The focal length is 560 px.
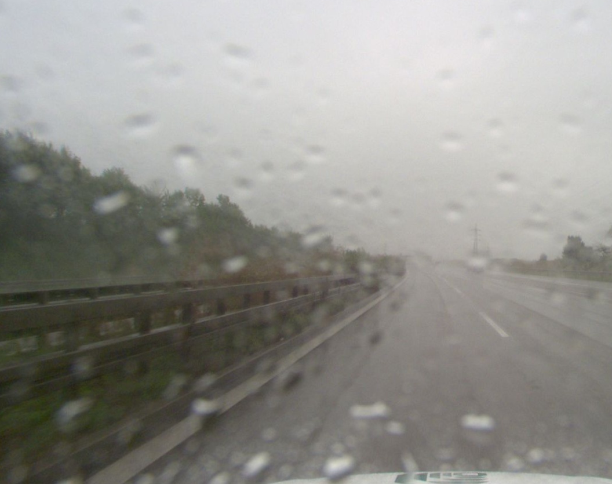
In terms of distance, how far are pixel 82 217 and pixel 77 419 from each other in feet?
164

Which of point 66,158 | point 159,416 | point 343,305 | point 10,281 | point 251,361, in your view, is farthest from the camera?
point 66,158

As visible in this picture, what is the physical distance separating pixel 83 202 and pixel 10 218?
31.2 ft

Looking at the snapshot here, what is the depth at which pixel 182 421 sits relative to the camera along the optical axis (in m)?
6.03

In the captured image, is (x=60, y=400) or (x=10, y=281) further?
(x=10, y=281)

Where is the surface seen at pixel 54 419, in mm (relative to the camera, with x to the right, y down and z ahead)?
(-2290, 1697, 6033)

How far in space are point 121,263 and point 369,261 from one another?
107 feet

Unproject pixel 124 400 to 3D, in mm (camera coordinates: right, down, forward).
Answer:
(-1681, 1555, 6073)

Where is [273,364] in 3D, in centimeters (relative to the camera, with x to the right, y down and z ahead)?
(-40, 190, 912)

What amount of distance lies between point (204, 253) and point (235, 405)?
6128 millimetres

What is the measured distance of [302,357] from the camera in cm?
950

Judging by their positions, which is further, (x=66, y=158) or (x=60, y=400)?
(x=66, y=158)

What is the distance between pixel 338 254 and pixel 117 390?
21.5m

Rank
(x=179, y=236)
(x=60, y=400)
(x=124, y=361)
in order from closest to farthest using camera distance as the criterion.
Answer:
(x=124, y=361)
(x=60, y=400)
(x=179, y=236)

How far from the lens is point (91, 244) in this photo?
52433 millimetres

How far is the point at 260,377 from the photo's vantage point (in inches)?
321

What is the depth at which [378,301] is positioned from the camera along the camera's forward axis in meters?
23.4

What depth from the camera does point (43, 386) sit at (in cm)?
542

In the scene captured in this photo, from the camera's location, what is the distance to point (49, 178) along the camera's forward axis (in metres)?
48.1

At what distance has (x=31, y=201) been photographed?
148 ft

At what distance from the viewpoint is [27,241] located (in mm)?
47444

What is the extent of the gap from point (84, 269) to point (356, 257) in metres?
28.6

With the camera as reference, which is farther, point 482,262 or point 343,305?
point 482,262
